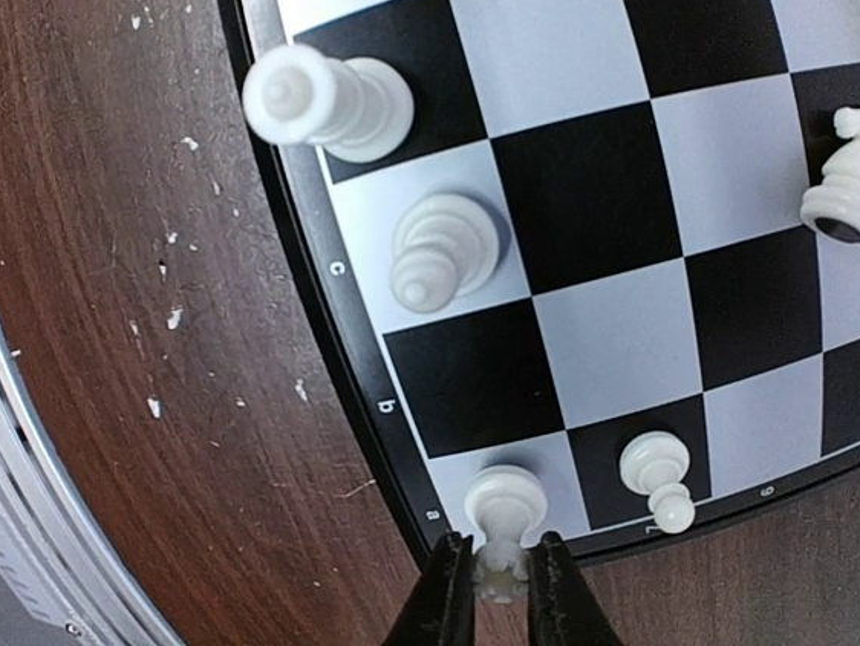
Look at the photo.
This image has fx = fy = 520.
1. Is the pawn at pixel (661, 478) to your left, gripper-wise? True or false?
False
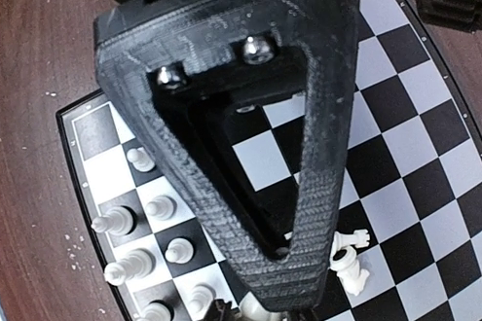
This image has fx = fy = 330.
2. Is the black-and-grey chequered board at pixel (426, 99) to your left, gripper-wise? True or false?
False
